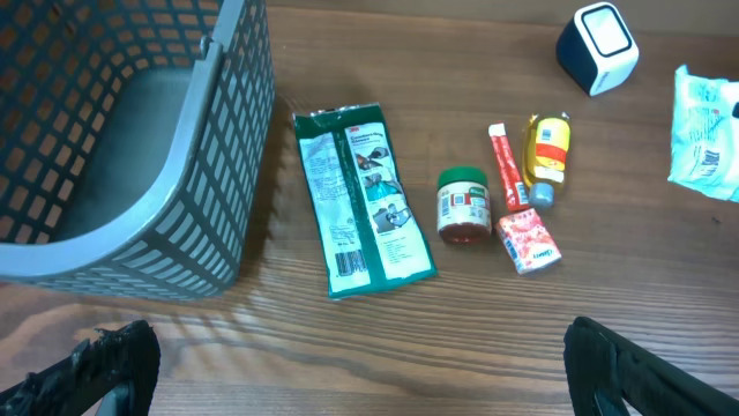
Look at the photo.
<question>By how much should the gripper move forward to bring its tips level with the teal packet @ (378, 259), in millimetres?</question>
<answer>329 millimetres</answer>
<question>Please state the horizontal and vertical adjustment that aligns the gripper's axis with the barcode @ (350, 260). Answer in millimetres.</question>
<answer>left by 26 millimetres, then down by 195 millimetres</answer>
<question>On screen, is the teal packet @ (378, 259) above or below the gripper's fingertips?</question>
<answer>above</answer>
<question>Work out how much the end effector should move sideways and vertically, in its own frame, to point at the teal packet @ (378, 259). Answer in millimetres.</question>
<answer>right by 9 millimetres, then down by 195 millimetres</answer>
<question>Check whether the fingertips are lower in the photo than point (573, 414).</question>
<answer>no</answer>
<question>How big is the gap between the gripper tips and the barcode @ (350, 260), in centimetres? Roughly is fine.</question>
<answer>38 centimetres</answer>
